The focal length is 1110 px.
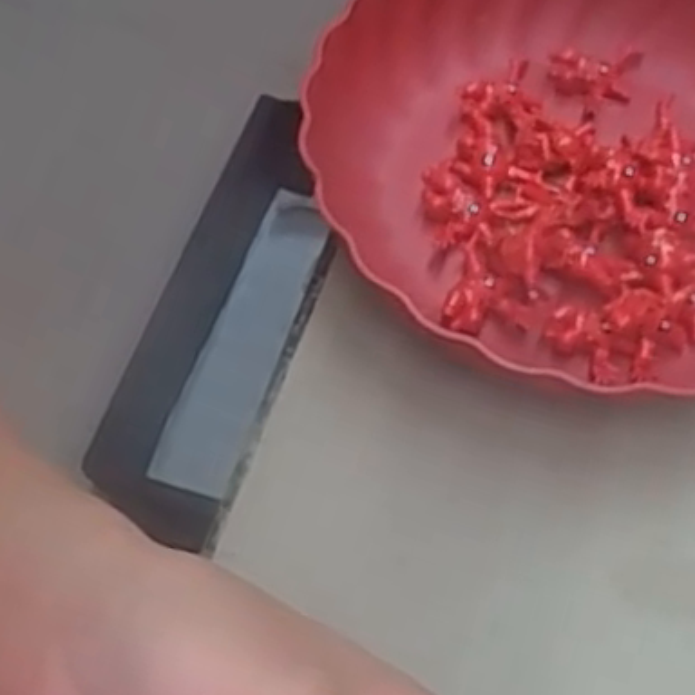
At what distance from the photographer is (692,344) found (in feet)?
1.488

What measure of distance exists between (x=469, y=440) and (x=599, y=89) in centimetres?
18.4

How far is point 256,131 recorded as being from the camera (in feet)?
4.393

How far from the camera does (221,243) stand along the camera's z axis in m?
1.465

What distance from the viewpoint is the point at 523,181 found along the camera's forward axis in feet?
1.592

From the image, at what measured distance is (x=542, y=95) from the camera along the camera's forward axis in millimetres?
521

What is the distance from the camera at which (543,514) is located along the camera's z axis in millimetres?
425

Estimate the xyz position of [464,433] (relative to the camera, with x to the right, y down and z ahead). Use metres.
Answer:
(0.047, 0.034, 0.441)

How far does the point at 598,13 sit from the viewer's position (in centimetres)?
52.5

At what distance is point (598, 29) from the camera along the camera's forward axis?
528 mm

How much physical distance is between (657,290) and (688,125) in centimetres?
11.7

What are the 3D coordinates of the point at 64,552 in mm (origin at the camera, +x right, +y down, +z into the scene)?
(-62, 45, 245)

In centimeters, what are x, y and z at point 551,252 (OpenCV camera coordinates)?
(8.2, -3.8, 44.7)

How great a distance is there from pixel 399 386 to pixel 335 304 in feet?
0.143

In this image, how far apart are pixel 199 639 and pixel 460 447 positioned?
24.2 centimetres

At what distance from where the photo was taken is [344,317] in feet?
1.504

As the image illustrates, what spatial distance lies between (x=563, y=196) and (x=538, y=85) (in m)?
0.083
